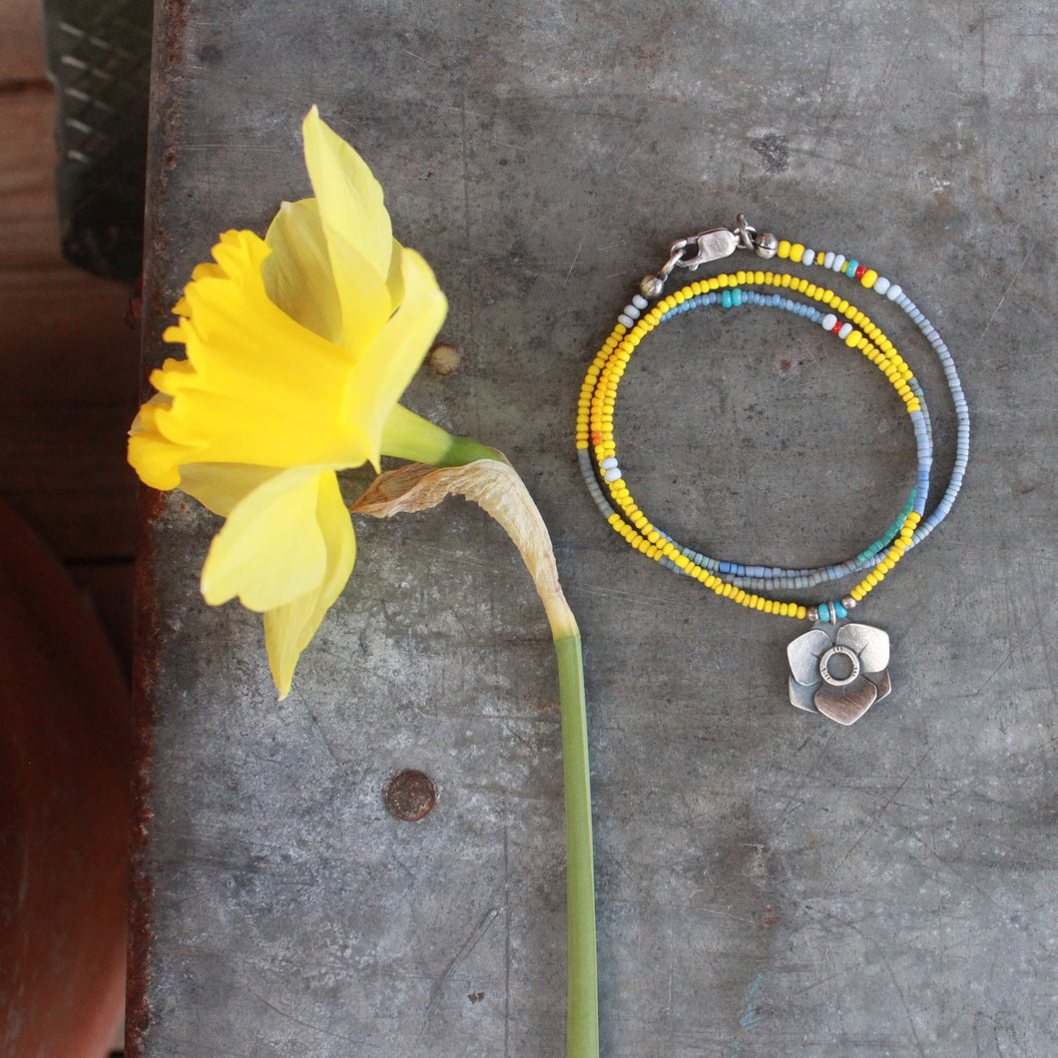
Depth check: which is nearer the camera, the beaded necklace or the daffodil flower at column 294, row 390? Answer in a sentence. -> The daffodil flower is closest.
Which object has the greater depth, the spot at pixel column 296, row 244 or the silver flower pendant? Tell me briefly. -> Farther: the silver flower pendant
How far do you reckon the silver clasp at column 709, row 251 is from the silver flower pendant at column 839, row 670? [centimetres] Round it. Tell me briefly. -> Best guess: 8 cm.
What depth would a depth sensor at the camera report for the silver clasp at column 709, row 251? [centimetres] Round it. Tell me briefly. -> About 23 cm.
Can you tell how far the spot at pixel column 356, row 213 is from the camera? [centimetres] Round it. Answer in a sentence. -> It's 19 cm away.
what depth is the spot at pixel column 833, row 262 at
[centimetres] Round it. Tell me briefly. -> Estimated at 23 cm.
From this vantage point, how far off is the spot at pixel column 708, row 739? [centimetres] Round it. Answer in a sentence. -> Its depth is about 23 cm.
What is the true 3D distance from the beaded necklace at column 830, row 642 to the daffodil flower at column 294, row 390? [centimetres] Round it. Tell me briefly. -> Close to 10 cm.
